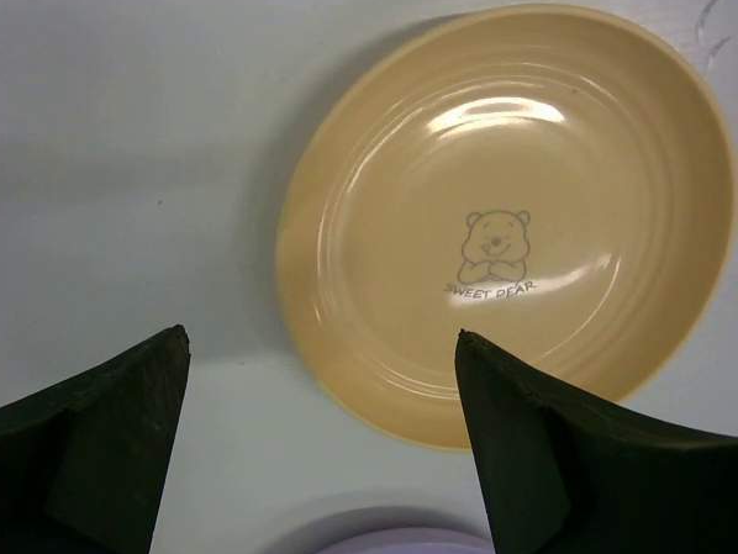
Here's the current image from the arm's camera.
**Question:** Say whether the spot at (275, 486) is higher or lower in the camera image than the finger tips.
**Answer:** Lower

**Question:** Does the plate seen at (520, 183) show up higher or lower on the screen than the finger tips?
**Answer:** Higher

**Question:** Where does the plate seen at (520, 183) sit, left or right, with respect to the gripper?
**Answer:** Right

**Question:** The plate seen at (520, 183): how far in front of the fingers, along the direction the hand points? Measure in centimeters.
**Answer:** Approximately 9.0 cm

